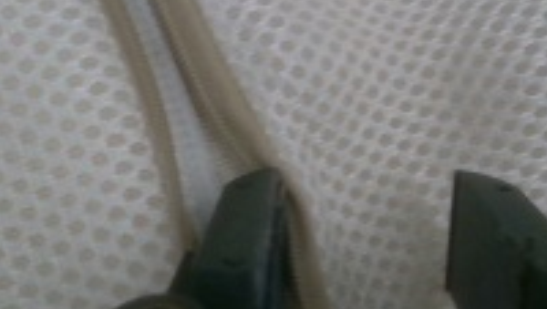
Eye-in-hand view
Question: So is the parted zipper seen at (x=170, y=56) further from the camera than 5.3 cm, would you say?
Answer: Yes.

Question: Distance from the point at (x=220, y=66) to the parted zipper seen at (x=170, y=56)? Reply in plain English.
Answer: A straight line from the parted zipper seen at (x=170, y=56) to the point at (x=220, y=66) would be 0.8 cm long.

Question: Tell me the distance from the viewpoint to the point at (x=1, y=72). Reply in plain English.
Answer: The depth of the point at (x=1, y=72) is 8.8 cm.

Question: please estimate depth for the point at (x=493, y=151)
Reply in plain English.
Answer: Looking through the camera, the point at (x=493, y=151) is about 9.9 cm away.

Question: What is the depth value of the point at (x=105, y=53)? Reply in plain English.
Answer: Relative to the camera, the point at (x=105, y=53) sits at a depth of 9.1 cm.

Question: Please report the distance between the lens and the point at (x=168, y=9). Reply in plain English.
Answer: The camera sees the point at (x=168, y=9) at a depth of 9.2 cm.

